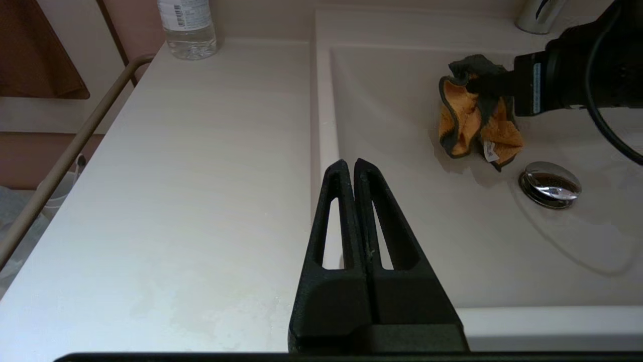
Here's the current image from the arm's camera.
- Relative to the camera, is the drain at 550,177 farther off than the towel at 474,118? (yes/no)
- Yes
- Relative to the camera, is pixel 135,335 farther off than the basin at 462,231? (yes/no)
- No
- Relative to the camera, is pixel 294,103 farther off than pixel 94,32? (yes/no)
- No
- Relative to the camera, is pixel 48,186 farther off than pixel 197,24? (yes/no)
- No
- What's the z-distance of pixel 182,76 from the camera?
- 450 mm
